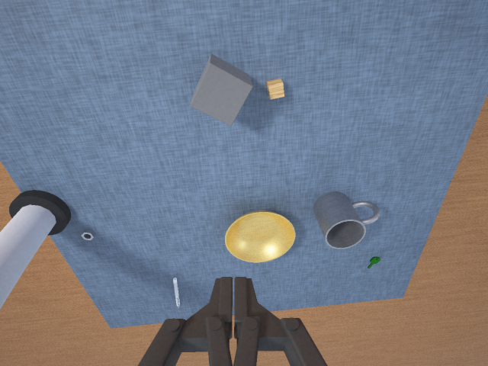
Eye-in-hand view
[request] Where does the mug sit, left or right, with respect to the gripper?
[reply] right
[request] tcp to the mug along the approach axis, how far
Say it as you would aloud.
[reply] twenty-nine centimetres
[request] The block at (221,90) and the cube at (275,88), which one is more close to the robot fingers?
[reply] the block
